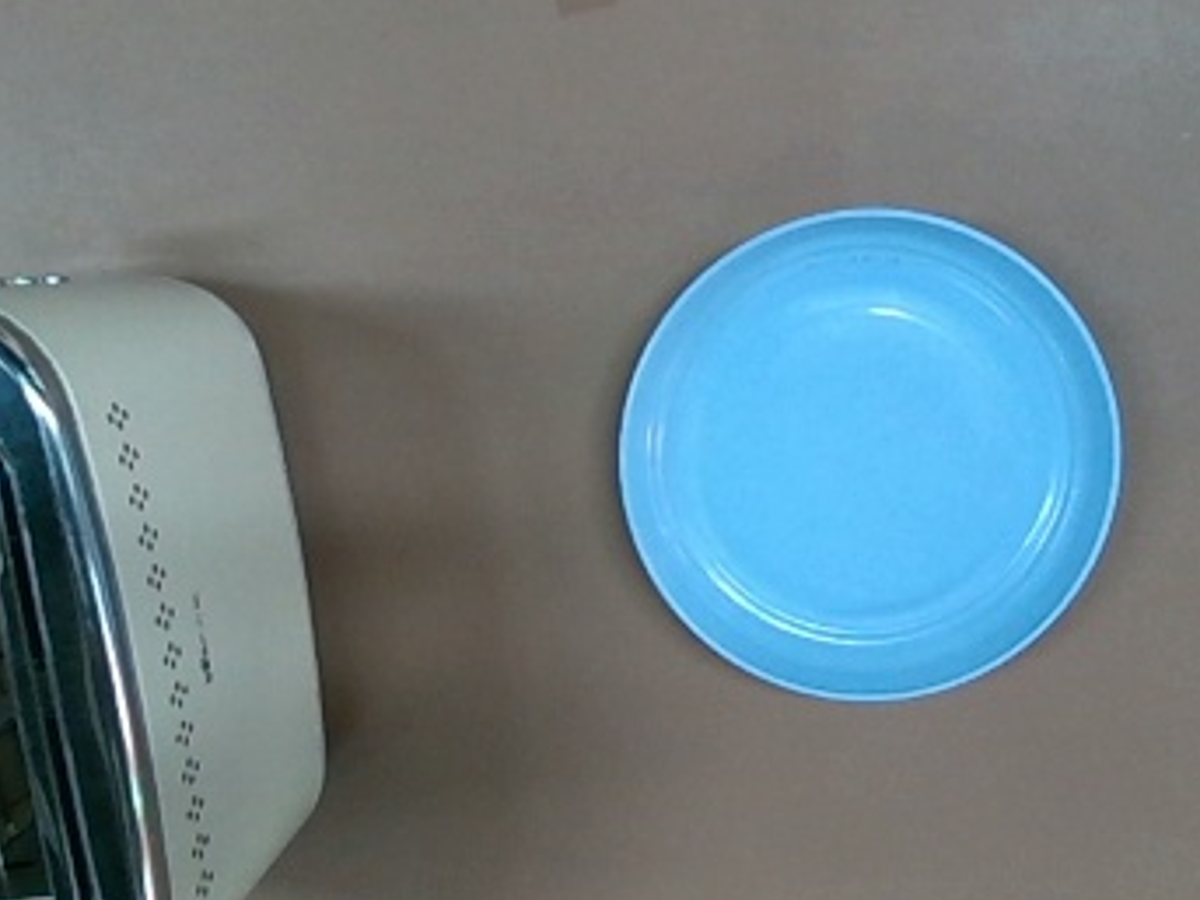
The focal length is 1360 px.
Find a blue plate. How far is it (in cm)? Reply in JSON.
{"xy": [876, 414], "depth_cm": 55.4}
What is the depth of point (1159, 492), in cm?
56.1
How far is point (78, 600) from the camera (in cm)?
40.5
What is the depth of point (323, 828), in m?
0.605
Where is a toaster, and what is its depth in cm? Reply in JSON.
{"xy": [43, 460], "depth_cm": 39.6}
